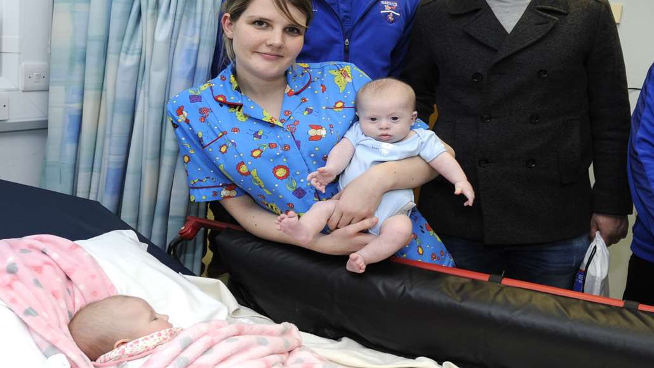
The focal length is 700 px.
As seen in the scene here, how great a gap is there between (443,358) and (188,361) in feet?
2.14

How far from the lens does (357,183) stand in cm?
168

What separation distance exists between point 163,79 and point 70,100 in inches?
11.8

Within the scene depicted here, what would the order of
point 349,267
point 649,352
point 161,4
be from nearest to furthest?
1. point 649,352
2. point 349,267
3. point 161,4

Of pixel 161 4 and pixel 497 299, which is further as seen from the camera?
pixel 161 4

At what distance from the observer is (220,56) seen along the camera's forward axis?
2240 millimetres

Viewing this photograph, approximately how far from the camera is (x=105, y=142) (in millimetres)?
2367

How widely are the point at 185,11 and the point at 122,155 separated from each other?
1.66 ft

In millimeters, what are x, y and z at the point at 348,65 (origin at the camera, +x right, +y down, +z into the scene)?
(62, -324, 1923)

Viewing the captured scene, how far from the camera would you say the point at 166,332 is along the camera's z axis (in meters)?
1.43

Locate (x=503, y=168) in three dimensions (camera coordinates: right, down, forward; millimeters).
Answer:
(508, -44, 1959)

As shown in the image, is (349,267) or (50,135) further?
(50,135)

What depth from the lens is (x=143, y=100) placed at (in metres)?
2.32

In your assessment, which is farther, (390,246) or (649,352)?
(390,246)

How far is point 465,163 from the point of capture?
6.61 ft

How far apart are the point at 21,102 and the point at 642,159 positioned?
1888 mm

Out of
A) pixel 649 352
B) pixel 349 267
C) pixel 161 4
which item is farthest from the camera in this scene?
pixel 161 4

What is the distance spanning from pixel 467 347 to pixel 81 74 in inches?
59.5

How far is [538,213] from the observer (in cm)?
195

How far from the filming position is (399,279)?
1679mm

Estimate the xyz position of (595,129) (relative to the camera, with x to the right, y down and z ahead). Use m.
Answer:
(0.81, -0.16, 2.01)

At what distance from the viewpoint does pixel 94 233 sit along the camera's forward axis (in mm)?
1832

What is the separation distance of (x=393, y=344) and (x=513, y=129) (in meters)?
0.72
